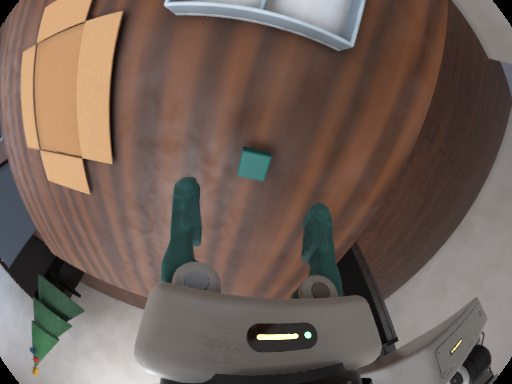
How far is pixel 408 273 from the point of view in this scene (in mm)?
2004

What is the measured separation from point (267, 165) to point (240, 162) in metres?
0.023

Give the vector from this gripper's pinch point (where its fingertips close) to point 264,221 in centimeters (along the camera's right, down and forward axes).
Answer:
(1.1, 2.7, 8.8)

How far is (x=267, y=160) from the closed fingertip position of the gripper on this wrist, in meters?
0.048

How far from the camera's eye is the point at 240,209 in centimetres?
20.0

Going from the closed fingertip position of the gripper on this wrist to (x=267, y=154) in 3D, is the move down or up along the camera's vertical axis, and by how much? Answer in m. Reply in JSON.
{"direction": "up", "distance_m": 0.039}

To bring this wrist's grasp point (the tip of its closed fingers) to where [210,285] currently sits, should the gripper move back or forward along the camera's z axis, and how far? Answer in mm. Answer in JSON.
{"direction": "back", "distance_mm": 64}

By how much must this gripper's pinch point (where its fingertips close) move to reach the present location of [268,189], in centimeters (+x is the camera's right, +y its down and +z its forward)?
(1.3, -1.0, 6.4)

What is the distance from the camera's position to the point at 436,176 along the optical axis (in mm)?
1031

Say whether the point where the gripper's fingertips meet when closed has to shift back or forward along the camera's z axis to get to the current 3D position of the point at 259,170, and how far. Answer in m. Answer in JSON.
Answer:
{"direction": "forward", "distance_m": 0.037}

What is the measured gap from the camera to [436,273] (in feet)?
5.508

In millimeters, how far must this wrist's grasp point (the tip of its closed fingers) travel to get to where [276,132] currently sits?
70

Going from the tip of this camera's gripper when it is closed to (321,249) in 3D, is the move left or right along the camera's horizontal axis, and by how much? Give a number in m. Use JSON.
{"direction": "right", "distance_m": 0.035}

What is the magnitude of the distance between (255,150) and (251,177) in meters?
0.025

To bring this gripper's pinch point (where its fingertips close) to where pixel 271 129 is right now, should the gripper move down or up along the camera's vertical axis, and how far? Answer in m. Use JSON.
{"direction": "up", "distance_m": 0.062}

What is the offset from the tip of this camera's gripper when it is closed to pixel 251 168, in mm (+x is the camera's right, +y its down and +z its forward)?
(-3, -28, 36)

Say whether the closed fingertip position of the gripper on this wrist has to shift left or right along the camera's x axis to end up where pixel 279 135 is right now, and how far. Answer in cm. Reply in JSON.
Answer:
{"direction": "right", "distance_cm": 2.1}

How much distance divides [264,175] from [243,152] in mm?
28

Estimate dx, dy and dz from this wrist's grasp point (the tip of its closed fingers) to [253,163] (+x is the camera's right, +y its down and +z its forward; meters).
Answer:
(-0.001, -0.032, 0.033)

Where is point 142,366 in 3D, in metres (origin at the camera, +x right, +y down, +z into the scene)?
(-0.025, 0.039, 0.022)
